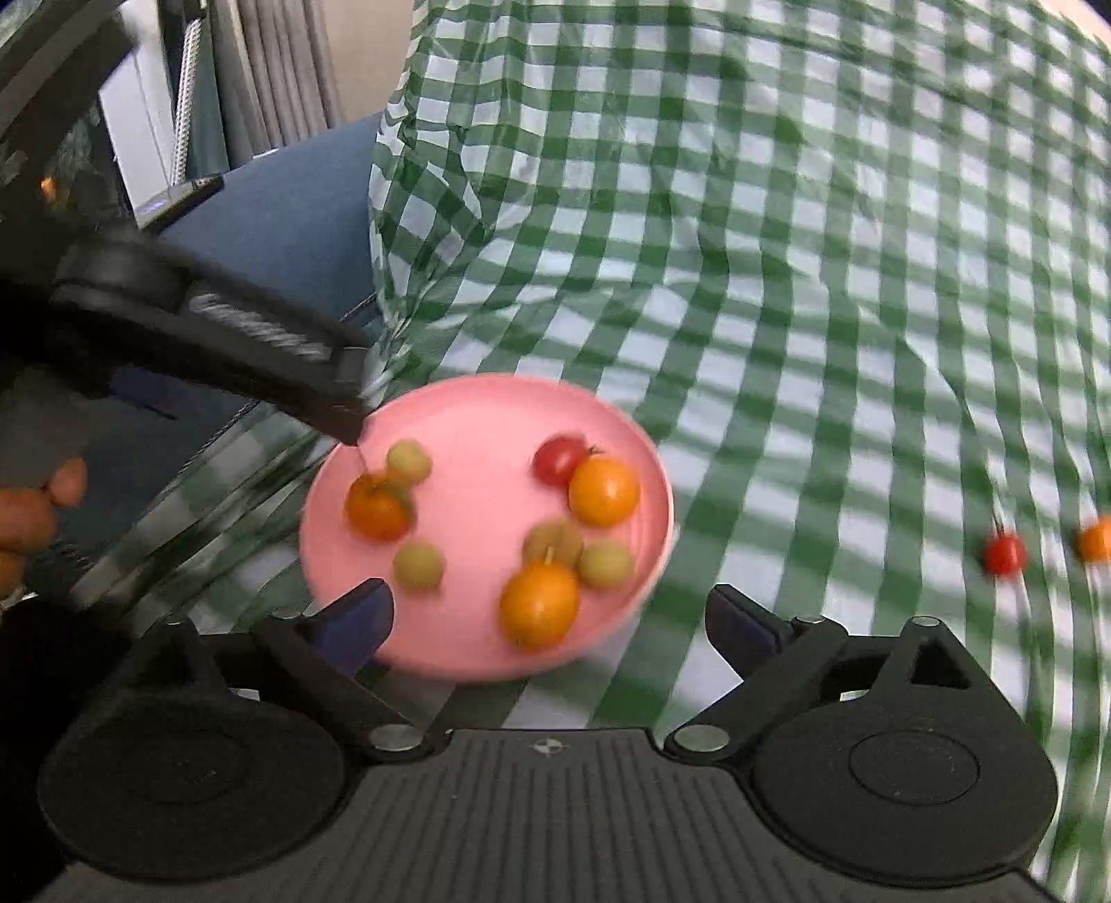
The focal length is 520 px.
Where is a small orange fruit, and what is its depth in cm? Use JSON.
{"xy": [538, 606], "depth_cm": 22.0}
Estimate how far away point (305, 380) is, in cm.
10.7
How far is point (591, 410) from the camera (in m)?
0.315
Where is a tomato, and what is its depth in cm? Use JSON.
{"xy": [557, 459], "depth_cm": 28.8}
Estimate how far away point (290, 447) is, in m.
0.297
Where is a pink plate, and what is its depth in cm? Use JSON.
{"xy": [480, 428], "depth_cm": 32.4}
